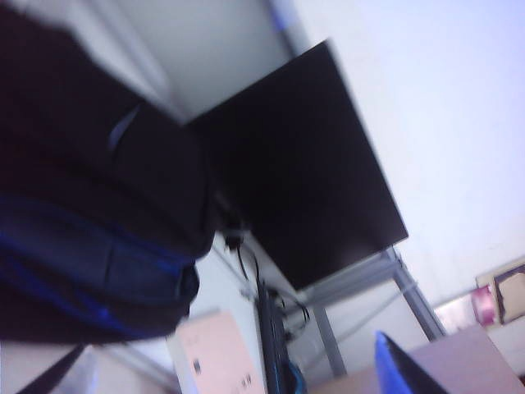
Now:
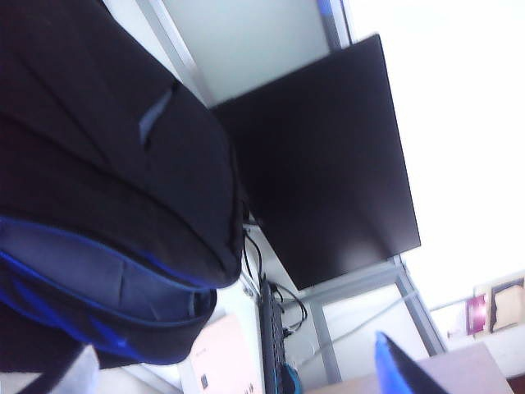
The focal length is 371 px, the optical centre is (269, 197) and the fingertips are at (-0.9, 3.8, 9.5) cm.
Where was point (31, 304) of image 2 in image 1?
[27, 281]
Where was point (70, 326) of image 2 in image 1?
[61, 298]
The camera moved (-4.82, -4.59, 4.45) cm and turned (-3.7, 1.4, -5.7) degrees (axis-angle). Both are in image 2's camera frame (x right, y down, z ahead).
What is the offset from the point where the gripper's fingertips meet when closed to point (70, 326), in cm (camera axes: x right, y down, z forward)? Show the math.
Same point in image 1: (61, 298)
Lens distortion: small
Without the rotation = (61, 298) rotated by (3.7, -1.4, 5.7) degrees = (44, 252)
Parallax in y = 252 - 326 = -74 px
Pixels from centre = 252 - 197 = 55 px
Depth = (focal length * move down - pixels from centre * move ahead) / parallax = (371 * (-4.59) - 55 * 4.45) / (-74) = (-1702.89 - 244.75) / (-74) = -1947.64 / (-74) = 26.3 cm
Right of the camera: about -14.0 cm
Down from the camera: about 9.0 cm
From the fingertips = (right, down, depth) - fingertips = (-14.0, 9.0, 26.3) - (-0.9, 3.8, 9.5) = (-13.1, 5.2, 16.8) cm
If I closed now, would that point be between the fingertips? no
